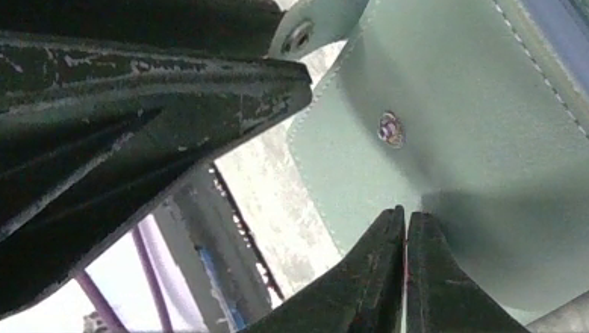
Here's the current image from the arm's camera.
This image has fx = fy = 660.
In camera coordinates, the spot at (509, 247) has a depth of 5.0in.
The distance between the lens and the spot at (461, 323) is 3.2in.
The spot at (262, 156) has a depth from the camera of 11.6in.
